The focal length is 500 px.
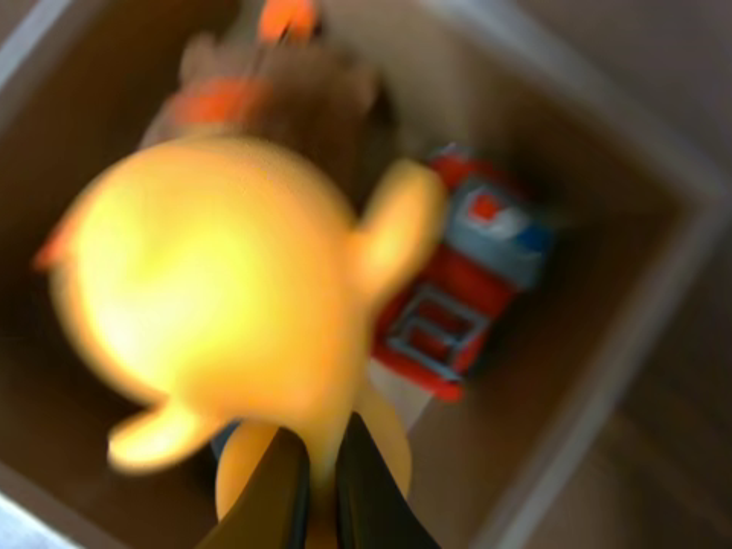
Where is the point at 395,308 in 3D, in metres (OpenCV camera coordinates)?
(0.010, 0.012, 0.173)

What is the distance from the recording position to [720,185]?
274 mm

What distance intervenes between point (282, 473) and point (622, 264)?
14.3 centimetres

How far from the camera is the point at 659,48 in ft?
0.88

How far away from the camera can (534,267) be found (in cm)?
17.7

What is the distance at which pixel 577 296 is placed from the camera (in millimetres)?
184

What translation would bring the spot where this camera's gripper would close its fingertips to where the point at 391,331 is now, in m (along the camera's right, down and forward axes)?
(0.018, -0.015, 0.079)

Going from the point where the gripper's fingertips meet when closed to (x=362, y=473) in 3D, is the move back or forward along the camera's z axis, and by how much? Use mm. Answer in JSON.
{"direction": "back", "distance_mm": 23}

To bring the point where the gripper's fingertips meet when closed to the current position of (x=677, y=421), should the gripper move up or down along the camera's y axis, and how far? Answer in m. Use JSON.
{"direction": "down", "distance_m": 0.040}

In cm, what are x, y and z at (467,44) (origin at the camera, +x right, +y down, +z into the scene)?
(3.1, -7.2, 15.8)

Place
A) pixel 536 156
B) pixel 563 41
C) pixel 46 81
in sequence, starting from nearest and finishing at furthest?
pixel 46 81
pixel 536 156
pixel 563 41

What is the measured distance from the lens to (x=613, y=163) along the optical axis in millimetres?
168

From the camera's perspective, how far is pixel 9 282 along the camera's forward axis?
0.612 feet

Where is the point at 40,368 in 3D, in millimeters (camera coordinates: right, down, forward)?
(-136, 39, 193)

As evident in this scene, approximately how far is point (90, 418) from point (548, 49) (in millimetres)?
273

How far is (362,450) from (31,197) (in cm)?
15.5

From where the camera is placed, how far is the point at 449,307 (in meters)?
0.17

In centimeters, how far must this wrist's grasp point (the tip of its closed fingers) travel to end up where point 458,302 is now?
9.4

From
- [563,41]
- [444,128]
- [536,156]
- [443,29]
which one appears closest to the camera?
[443,29]

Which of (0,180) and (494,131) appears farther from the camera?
(494,131)

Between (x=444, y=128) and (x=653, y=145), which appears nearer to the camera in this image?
(x=444, y=128)

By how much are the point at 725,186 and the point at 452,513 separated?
0.23 m

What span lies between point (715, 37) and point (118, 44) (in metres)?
0.29

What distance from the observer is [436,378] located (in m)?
0.18

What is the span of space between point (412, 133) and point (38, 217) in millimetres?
158

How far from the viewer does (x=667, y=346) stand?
0.873 ft

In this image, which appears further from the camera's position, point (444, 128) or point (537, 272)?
point (444, 128)
